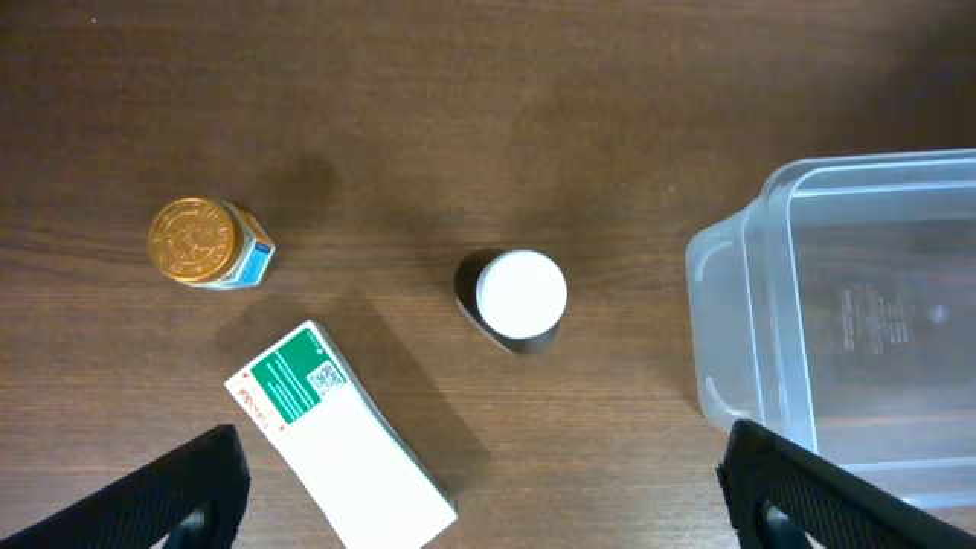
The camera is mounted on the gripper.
[request] To push the green-and-white box seen at column 339, row 443 off the nearer of the photo's left and right edges, which side of it do I poke, right or left?
(A) right (B) left
[reply] A
[request] If a sideways scanning beam hits the white-capped bottle seen at column 520, row 295 after the gold-lidded jar seen at column 200, row 241, is it travelling toward the right or left?
(A) right (B) left
[reply] A
[request] To approach the gold-lidded jar seen at column 200, row 241 from the side away from the white-capped bottle seen at column 520, row 295, do I come in from the right or left, in the camera view?
(A) left (B) right
[reply] A
